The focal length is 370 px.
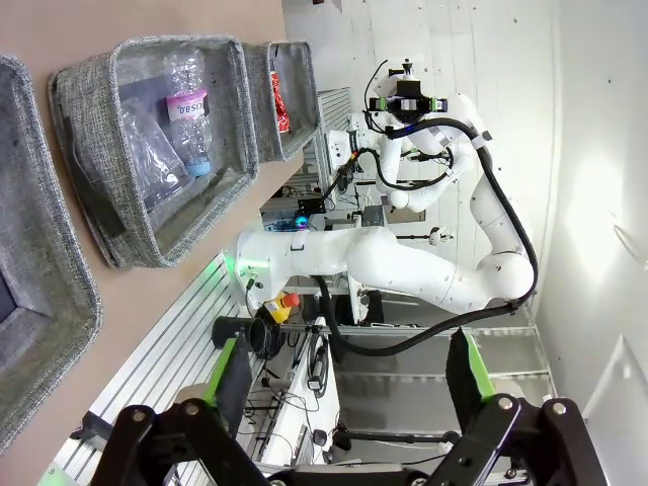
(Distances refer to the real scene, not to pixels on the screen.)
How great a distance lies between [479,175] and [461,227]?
58.7cm

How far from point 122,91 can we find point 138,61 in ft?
0.143

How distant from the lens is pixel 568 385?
8.919ft

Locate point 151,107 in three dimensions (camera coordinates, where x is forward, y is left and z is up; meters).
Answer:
(0.393, 0.218, 0.174)

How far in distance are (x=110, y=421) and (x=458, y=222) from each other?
12.035ft

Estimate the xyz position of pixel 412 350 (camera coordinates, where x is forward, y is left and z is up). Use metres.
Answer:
(3.428, -0.818, -0.989)

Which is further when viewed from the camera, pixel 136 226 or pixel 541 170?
pixel 541 170

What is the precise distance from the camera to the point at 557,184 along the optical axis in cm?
316.6

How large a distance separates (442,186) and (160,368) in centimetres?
156.2

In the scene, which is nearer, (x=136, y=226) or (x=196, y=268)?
(x=136, y=226)

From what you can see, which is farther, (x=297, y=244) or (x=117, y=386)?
(x=297, y=244)

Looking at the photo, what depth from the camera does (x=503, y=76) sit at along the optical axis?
9.562 feet

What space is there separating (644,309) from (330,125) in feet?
7.380

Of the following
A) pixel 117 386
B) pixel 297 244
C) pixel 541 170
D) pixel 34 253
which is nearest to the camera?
pixel 34 253

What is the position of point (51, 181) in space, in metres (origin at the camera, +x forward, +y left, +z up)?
(0.201, 0.193, 0.047)

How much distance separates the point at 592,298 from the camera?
2.420 metres

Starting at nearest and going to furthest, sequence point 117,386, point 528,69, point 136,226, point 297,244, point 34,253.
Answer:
point 34,253
point 136,226
point 117,386
point 297,244
point 528,69

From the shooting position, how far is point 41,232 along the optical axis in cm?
22.4

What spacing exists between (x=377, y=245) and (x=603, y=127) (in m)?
2.494

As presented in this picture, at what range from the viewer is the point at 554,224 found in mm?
3318

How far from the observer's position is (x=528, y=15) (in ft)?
8.406

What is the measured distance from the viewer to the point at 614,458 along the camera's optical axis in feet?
5.649

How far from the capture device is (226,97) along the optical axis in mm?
504
